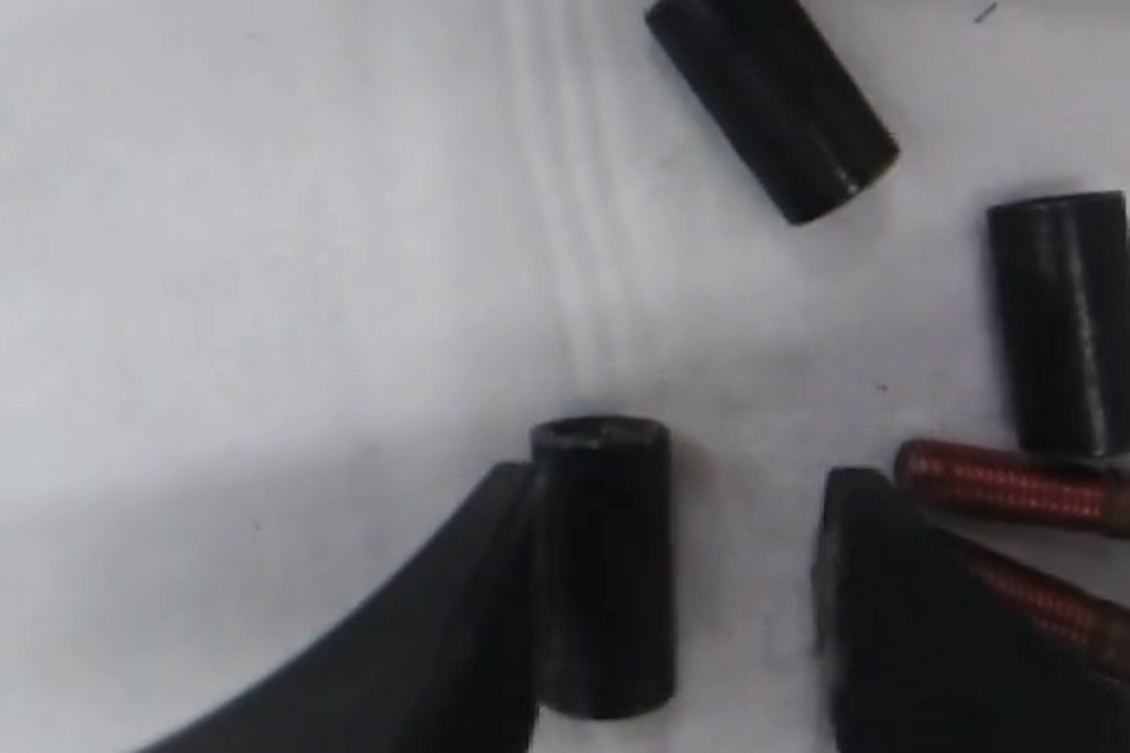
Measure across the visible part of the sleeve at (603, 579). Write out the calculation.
Physical size ≈ 3.7 cm
Edges: (599, 415), (608, 719)
Size in the image = √((608 − 599)² + (719 − 415)²) = 304 px
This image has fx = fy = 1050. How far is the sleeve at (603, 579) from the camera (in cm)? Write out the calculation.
Distance from the camera = focal length × physical size ÷ size in the image = 1050 × 3.7 ÷ 304 = 12.8 cm
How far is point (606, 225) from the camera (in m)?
0.144
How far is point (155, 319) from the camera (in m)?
0.135
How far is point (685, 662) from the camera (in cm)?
14.7
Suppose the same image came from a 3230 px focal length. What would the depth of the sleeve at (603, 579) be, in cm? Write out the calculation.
Distance from the camera = focal length × physical size ÷ size in the image = 3230 × 3.7 ÷ 304 = 39.3 cm
